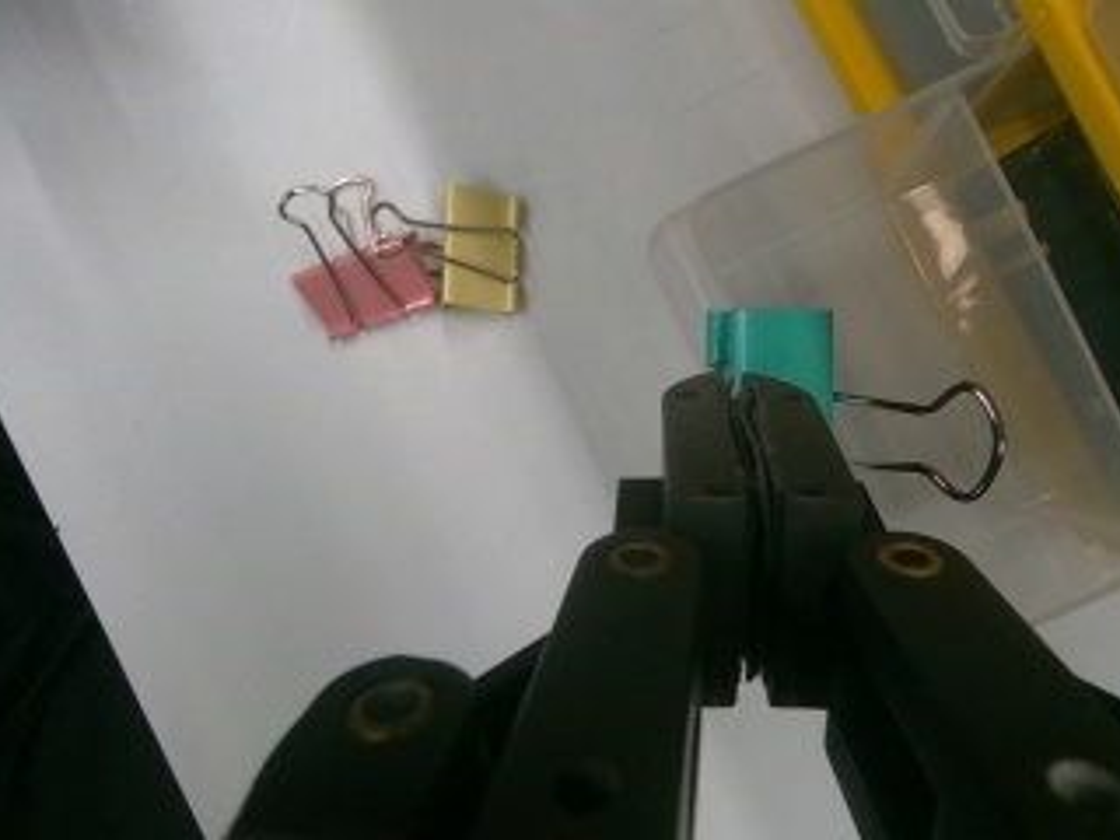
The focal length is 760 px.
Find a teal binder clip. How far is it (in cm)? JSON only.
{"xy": [771, 341], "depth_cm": 12.4}
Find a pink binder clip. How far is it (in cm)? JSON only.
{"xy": [365, 288], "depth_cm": 26.1}
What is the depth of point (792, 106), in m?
0.274
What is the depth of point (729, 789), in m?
0.269
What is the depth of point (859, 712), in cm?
7.2
